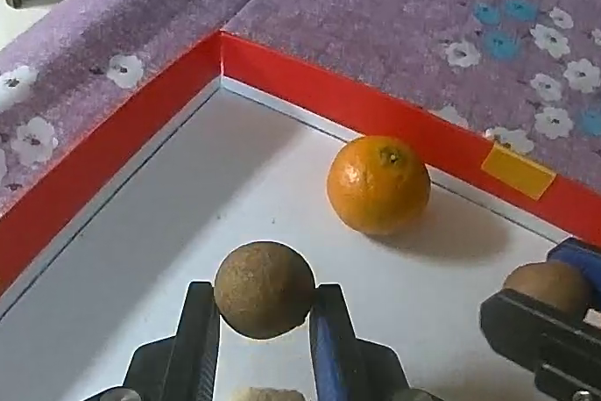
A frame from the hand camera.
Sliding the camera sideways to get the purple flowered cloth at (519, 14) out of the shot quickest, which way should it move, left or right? left
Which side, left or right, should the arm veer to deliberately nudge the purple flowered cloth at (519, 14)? right
